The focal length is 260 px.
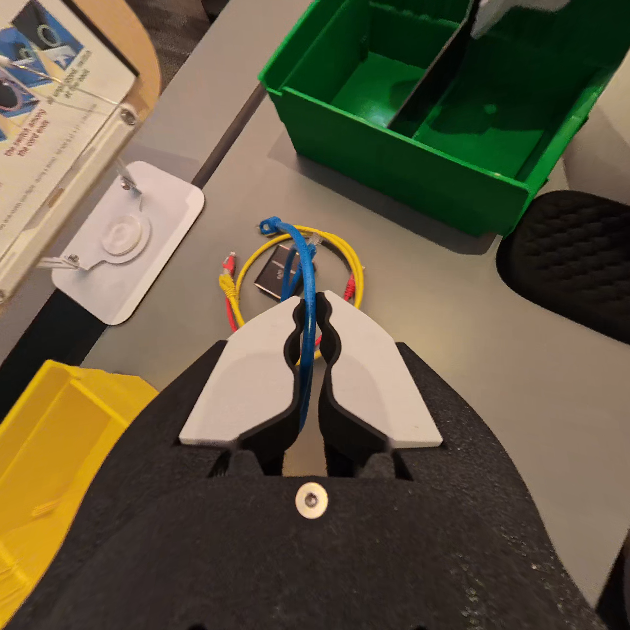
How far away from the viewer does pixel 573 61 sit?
27.2cm

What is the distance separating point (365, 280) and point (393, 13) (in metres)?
0.334

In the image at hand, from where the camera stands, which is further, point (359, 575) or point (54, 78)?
point (54, 78)

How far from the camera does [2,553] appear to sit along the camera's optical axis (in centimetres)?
26.4

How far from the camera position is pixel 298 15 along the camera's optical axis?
42.1cm

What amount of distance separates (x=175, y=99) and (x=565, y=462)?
0.694 m

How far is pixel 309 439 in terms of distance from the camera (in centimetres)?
28.6

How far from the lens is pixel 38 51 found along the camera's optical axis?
0.654 ft

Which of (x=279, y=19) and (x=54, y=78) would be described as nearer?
(x=54, y=78)

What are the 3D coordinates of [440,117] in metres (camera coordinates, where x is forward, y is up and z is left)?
(0.336, 0.251, -0.160)

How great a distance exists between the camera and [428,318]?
291 millimetres

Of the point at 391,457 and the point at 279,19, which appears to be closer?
the point at 391,457

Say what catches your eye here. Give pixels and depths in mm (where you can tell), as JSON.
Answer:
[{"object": "printed placard", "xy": [51, 102], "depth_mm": 211}, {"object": "yellow bin", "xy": [51, 426], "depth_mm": 269}, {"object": "black chair", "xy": [572, 255], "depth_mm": 262}, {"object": "yellow cord", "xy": [351, 252]}, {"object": "blue ethernet cord", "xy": [308, 272]}, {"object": "black divider", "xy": [429, 78], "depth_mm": 271}]

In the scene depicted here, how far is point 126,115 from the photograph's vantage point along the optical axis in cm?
23.8

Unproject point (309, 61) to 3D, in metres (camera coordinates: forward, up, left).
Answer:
(0.306, 0.293, 0.007)

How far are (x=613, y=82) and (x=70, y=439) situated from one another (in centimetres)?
74.5

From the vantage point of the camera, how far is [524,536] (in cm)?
4.8

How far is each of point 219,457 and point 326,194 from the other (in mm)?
346
